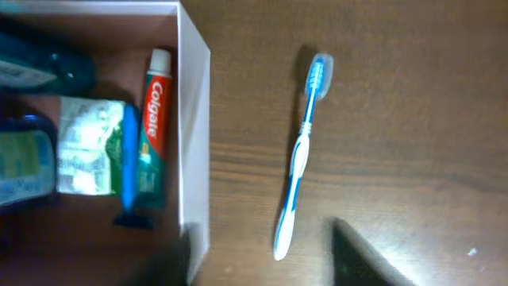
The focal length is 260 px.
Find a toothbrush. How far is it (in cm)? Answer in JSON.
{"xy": [300, 155], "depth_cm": 23.8}
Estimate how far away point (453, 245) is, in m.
0.245
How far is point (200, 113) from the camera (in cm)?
20.8
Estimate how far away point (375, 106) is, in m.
0.242
